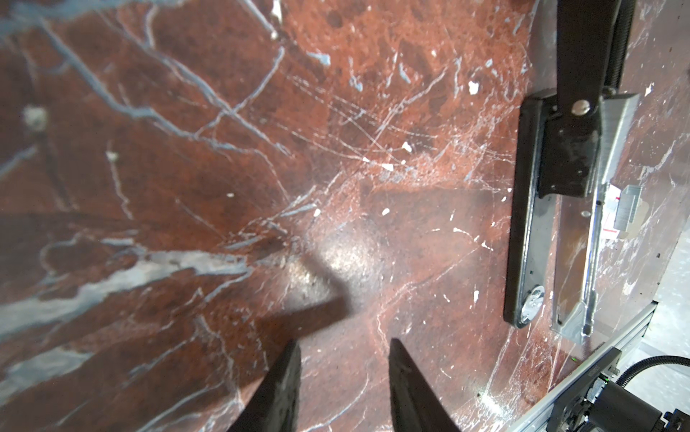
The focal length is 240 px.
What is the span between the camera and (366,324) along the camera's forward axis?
0.114 meters

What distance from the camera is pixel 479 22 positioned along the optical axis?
99 millimetres

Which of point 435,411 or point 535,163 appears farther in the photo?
point 535,163

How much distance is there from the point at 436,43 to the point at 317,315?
0.109 m

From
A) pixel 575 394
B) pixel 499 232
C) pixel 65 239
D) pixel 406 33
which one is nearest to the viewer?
pixel 65 239

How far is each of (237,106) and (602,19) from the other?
0.471ft

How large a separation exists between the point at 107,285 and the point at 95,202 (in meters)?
0.021

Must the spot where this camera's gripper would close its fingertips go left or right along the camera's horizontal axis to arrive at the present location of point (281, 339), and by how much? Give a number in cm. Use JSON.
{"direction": "left", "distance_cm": 2.3}

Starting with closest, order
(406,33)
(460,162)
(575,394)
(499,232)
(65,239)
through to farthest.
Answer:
(65,239) → (406,33) → (460,162) → (499,232) → (575,394)

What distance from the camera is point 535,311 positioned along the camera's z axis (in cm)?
18.0

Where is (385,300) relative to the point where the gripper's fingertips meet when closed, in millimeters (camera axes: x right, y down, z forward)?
(21, -13, 21)

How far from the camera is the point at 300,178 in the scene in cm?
8.1

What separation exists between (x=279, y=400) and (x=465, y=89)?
0.418 ft

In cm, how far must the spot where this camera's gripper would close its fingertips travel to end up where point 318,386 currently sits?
2.8

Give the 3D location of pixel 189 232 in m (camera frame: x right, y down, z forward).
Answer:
(-0.044, 0.005, 0.070)

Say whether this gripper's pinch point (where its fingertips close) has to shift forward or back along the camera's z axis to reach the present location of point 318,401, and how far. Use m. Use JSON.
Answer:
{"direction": "forward", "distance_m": 0.018}

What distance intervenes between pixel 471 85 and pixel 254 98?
3.62 inches

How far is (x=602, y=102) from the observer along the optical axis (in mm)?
108

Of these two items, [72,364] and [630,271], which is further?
[630,271]

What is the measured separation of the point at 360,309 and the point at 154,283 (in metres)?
0.077

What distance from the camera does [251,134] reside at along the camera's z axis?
7.1cm

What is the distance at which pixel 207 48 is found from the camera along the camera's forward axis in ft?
0.201

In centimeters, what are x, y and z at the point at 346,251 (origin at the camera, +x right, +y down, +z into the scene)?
(0.1, 1.4, 9.7)

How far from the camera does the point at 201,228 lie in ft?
0.233

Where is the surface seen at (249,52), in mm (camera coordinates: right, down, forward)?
(-25, -41, 65)

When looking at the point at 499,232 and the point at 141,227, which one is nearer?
the point at 141,227

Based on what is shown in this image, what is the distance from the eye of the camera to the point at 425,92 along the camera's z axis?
3.76 inches
